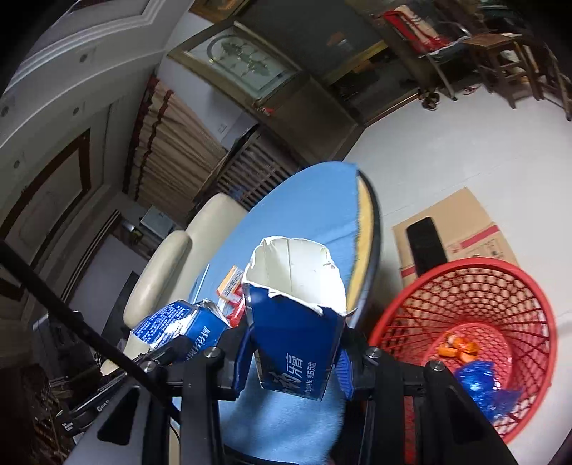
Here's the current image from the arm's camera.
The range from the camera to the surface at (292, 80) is 6 feet.
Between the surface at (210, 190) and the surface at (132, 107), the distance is 7 feet.
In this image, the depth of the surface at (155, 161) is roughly 10 feet.
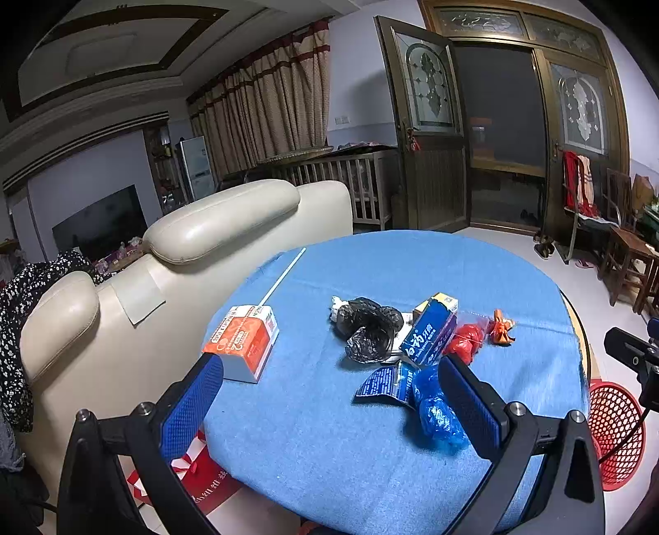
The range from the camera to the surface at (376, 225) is 8 feet.
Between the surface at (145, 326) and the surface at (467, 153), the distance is 9 feet.
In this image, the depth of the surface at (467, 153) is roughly 7 feet.
